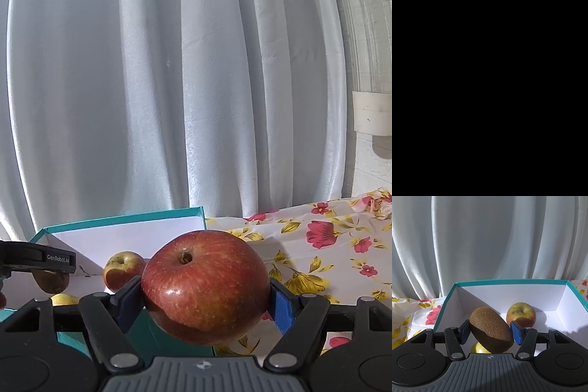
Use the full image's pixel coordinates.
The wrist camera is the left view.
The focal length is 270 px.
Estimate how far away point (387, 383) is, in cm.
4.0
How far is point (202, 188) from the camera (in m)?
0.553
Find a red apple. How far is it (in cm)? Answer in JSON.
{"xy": [206, 285], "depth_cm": 10.5}
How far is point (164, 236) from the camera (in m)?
0.416
